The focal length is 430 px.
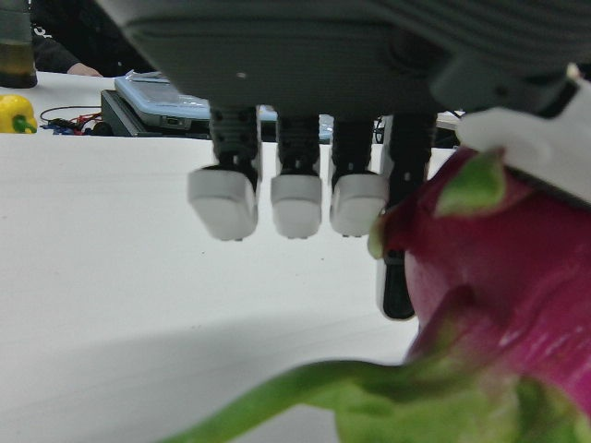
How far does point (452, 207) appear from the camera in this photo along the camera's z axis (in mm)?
98

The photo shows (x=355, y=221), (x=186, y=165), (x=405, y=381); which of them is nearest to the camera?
(x=405, y=381)

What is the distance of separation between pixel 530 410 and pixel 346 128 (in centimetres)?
9.7

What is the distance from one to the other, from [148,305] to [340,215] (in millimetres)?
190

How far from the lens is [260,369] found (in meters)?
0.267

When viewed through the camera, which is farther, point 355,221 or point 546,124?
point 355,221

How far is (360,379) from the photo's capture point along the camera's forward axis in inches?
4.12

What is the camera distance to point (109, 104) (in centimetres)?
65.6

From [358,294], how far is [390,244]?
25.5cm

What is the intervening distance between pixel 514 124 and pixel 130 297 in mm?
265

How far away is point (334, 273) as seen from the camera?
0.383m

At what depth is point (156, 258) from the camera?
32.7cm

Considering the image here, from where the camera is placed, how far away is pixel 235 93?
0.097m

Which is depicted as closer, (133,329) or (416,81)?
(416,81)

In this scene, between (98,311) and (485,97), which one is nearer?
(485,97)

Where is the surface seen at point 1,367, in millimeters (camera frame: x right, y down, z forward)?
(-152, 76, 218)

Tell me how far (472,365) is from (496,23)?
0.230 feet

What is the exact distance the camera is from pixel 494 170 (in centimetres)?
8.9

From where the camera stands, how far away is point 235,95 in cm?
9.7

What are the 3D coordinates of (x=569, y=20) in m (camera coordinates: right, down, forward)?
(0.040, -0.029, 0.063)

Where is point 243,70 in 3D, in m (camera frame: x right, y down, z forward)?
(-0.011, -0.031, 0.089)

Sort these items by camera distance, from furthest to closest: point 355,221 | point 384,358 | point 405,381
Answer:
point 384,358 → point 355,221 → point 405,381

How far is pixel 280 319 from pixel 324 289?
6.1 centimetres
